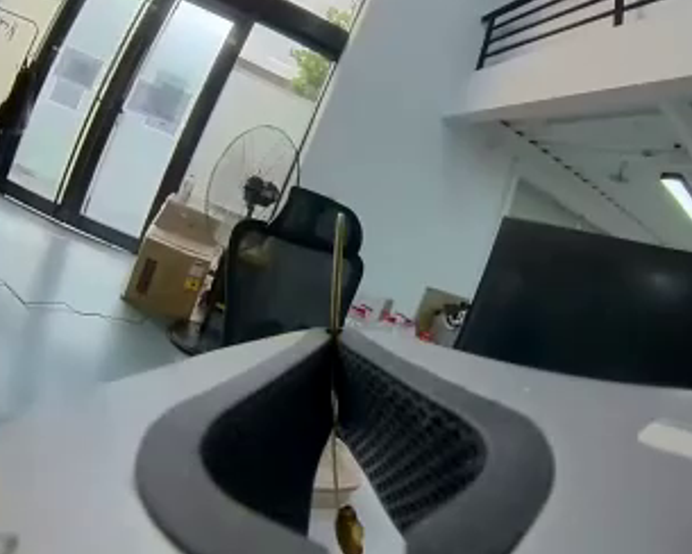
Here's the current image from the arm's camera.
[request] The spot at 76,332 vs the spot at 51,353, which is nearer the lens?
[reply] the spot at 51,353
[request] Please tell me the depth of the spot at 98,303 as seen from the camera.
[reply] 1.91 m
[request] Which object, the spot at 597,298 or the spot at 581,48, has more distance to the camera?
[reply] the spot at 581,48
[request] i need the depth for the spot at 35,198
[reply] 2.37 m
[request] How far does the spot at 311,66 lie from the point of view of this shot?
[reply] 2.79 m
